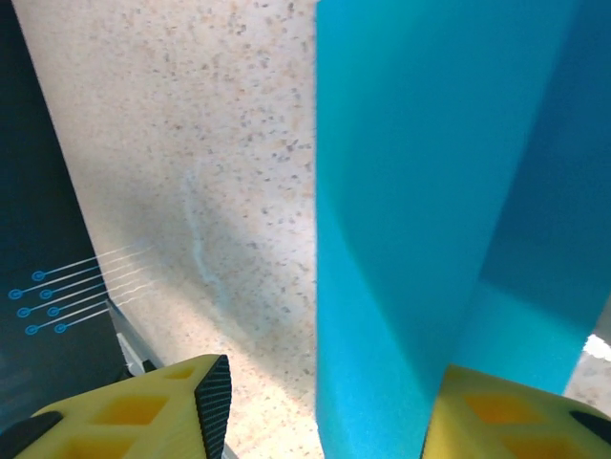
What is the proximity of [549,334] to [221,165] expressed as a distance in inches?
6.49

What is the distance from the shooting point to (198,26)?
6.98 inches

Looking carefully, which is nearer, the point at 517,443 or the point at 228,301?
the point at 517,443

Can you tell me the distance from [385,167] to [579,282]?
2.23 inches

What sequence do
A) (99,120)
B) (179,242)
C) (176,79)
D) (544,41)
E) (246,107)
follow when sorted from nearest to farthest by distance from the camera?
(544,41), (246,107), (176,79), (179,242), (99,120)

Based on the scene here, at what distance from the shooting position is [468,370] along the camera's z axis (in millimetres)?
77

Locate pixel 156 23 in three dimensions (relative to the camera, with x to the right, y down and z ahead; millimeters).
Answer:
(-85, -118, 208)

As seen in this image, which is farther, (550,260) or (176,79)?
(176,79)

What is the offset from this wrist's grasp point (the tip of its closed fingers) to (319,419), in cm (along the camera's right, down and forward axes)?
(0.5, 6.7, 11.1)

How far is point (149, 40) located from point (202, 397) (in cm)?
22.2

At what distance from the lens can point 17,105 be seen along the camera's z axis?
57.5 cm

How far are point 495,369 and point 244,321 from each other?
0.559 ft

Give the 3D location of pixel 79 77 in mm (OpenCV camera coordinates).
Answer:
(-225, -154, 367)

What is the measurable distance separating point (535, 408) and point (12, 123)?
0.742 meters

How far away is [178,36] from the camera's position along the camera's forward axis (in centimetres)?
19.5

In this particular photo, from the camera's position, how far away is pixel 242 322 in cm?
24.9

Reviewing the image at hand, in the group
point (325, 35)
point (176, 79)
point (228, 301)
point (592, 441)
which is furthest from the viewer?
point (228, 301)

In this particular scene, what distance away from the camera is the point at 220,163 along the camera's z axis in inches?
7.99

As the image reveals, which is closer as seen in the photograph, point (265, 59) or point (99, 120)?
point (265, 59)

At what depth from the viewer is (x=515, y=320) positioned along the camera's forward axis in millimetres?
98

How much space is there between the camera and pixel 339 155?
12.7 cm

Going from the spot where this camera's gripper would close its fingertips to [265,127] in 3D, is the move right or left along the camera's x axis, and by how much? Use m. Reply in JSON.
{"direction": "left", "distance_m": 0.019}

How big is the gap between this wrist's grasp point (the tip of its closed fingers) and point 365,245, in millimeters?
47

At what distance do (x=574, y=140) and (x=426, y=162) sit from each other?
3.3 cm

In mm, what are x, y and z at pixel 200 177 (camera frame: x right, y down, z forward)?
(-65, -34, 228)

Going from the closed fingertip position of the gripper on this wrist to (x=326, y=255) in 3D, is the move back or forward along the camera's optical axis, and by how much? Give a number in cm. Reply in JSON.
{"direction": "forward", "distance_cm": 5.8}

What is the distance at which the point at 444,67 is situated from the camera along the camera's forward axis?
0.091 meters
